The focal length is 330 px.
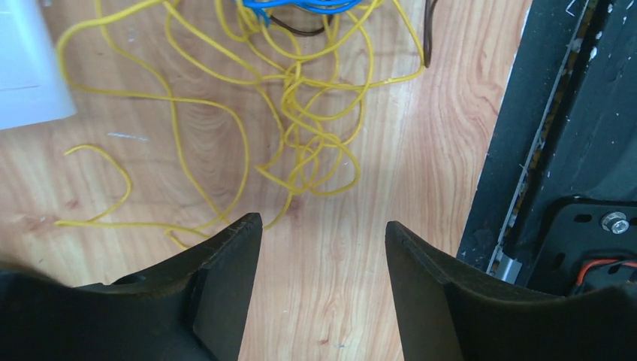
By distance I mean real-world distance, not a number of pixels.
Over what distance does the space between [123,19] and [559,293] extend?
1.042ft

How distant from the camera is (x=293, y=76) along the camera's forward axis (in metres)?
0.17

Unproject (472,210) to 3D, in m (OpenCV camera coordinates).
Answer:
(0.103, 0.018, 0.224)

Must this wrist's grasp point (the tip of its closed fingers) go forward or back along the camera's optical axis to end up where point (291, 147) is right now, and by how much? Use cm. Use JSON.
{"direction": "forward", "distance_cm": 4.2}

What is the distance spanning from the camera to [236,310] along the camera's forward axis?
0.11 metres

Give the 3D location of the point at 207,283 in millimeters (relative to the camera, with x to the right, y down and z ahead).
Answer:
(-30, 26, 83)

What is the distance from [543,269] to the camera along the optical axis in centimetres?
22.4

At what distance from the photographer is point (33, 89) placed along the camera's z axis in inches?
5.51

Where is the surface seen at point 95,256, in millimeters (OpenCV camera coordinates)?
(-163, 52, 227)

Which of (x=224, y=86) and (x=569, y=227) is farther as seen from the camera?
(x=569, y=227)

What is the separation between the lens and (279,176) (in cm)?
19.9

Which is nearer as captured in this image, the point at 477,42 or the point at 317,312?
the point at 477,42

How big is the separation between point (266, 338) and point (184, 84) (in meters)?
0.20

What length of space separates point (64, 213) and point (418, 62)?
239 mm

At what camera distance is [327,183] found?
7.94 inches

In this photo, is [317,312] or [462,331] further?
[317,312]

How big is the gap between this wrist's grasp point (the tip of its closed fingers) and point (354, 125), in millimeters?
65

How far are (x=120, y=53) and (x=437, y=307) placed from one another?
0.19 meters

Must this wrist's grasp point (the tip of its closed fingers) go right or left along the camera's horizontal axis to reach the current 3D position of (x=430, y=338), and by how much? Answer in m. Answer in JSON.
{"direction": "right", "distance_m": 0.028}

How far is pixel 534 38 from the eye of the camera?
17.5cm

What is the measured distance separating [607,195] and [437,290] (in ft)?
0.65

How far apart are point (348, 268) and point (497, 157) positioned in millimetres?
125

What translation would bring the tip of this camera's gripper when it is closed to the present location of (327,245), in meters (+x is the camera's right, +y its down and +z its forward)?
(0.003, 0.024, 0.073)

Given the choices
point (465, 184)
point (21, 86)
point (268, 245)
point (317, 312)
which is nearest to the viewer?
point (21, 86)

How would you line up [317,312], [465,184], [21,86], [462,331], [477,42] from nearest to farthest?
[462,331] → [21,86] → [477,42] → [465,184] → [317,312]

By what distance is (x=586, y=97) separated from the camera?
0.18 meters

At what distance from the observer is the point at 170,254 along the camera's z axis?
0.23 metres
